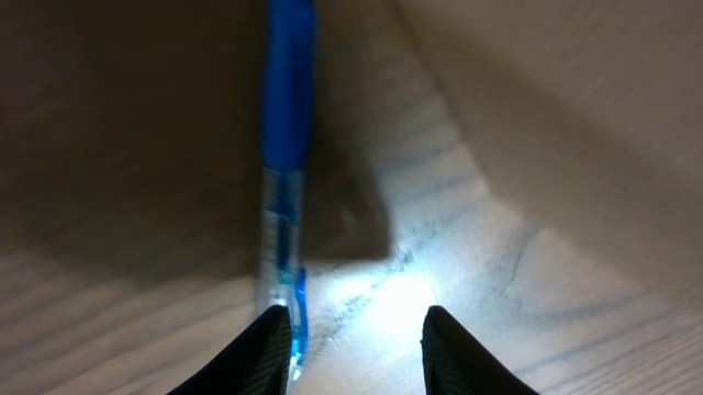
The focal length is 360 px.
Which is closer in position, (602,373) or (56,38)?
(56,38)

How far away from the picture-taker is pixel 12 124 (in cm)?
9.0

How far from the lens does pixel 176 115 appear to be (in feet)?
0.310

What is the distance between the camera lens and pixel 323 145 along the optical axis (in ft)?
0.334

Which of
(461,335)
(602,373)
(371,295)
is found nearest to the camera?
(461,335)

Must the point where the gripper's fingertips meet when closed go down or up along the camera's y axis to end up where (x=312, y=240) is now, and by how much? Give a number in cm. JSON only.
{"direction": "up", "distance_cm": 2.1}

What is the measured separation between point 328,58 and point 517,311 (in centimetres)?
10.8

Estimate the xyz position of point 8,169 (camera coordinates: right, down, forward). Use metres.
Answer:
(-0.091, -0.008, 0.093)

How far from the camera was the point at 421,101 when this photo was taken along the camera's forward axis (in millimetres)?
102

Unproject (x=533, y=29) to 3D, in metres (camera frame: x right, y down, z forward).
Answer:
(0.051, -0.048, 0.100)

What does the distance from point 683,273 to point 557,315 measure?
0.171 ft

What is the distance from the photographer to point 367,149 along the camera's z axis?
0.104 m

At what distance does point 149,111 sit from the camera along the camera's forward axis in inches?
3.67

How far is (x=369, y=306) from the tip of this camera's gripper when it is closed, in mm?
25

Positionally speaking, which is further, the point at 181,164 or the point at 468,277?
the point at 468,277

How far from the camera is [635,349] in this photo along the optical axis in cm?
14.2

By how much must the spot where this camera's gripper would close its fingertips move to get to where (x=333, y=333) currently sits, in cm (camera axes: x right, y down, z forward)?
(-0.6, 1.2, 2.5)

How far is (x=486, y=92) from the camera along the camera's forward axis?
0.340 feet

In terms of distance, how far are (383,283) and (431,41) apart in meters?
0.075

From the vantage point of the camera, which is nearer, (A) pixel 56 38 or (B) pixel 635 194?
(A) pixel 56 38

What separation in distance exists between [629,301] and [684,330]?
33 millimetres

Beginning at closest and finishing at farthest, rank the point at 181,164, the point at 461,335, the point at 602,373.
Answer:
the point at 461,335 → the point at 181,164 → the point at 602,373

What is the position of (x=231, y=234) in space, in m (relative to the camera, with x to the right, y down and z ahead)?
(-0.036, 0.011, 0.106)

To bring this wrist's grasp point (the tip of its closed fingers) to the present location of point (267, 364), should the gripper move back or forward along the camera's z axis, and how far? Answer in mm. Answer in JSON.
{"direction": "back", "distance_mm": 22}

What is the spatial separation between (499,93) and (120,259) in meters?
0.121

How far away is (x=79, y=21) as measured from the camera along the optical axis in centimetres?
8.5
